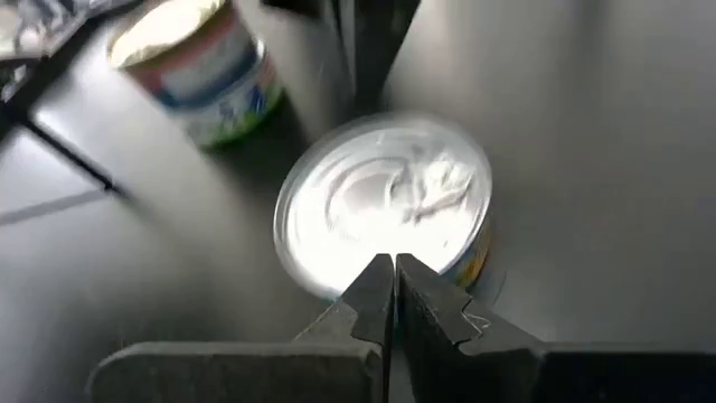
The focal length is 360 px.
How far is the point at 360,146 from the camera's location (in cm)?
16.2

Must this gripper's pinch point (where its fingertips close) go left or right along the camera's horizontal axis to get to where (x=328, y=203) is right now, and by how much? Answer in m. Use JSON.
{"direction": "left", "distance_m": 0.024}

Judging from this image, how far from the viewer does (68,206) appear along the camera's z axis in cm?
26.9

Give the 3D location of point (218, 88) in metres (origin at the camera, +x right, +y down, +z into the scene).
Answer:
(-0.088, -0.072, 0.224)

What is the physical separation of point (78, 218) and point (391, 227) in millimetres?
242

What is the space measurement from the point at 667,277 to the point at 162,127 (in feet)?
1.09

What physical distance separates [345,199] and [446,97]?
0.342 feet

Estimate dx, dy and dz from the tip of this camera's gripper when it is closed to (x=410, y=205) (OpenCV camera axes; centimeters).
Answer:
(0.9, -1.9, 3.2)

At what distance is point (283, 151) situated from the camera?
0.23 metres

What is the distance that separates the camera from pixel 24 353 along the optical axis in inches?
7.65

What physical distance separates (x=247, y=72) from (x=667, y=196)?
22.9 cm

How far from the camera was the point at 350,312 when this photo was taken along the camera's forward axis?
2.69 inches

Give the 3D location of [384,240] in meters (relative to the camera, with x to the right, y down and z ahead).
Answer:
(0.009, 0.013, 0.137)

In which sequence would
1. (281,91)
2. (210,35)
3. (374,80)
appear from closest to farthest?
(374,80) → (210,35) → (281,91)

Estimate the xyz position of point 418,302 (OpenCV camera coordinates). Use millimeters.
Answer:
(12, 21, 76)

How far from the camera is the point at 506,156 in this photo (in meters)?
0.17

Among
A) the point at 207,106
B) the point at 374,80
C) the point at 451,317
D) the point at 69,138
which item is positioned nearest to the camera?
the point at 451,317

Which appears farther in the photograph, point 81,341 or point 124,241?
point 124,241

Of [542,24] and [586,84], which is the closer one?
[586,84]

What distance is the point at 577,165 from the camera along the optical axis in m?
0.16

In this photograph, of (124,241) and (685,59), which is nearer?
(685,59)

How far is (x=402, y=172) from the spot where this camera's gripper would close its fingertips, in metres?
0.05

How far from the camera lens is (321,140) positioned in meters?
0.23

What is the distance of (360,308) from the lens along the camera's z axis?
70 mm

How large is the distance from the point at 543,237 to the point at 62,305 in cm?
25.9

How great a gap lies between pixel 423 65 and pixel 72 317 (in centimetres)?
25.8

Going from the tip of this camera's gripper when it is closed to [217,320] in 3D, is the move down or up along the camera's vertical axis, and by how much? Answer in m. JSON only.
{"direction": "down", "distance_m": 0.035}
